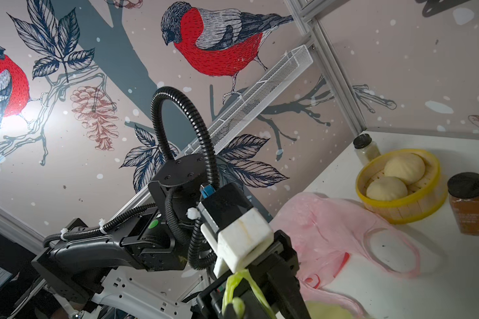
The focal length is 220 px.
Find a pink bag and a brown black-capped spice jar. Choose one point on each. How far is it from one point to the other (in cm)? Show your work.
Pink bag: pixel (328, 226), depth ≈ 58.3 cm
Brown black-capped spice jar: pixel (470, 197), depth ≈ 33.9 cm
Gap across the image ≈ 14.3 cm
Depth gap = 58.3 - 33.9 = 24.4 cm
Distance = sqrt(gap across the image^2 + depth gap^2) = sqrt(14.3^2 + 24.4^2) = 28.3 cm
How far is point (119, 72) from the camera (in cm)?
61.1
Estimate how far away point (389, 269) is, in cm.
43.7
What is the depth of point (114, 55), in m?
0.598
